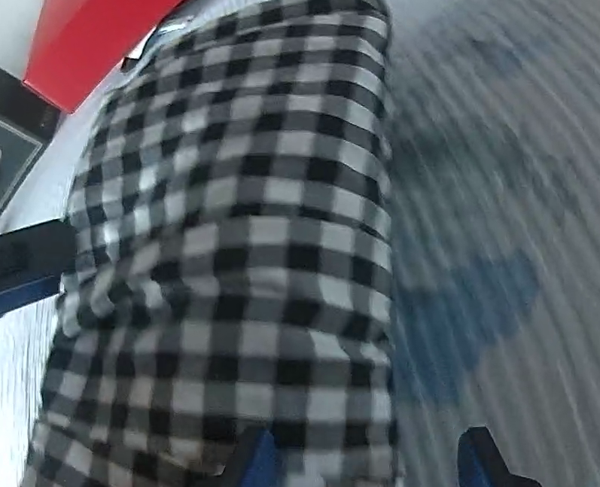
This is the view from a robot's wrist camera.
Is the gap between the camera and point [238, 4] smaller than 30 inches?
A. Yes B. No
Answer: A
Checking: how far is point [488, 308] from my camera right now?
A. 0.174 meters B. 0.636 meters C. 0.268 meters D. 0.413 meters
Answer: A
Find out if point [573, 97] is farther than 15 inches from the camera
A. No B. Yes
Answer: A
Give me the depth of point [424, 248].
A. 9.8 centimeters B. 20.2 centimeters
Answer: B
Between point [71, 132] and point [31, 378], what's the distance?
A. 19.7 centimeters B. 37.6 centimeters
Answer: B
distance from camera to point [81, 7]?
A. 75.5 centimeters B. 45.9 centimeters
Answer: B
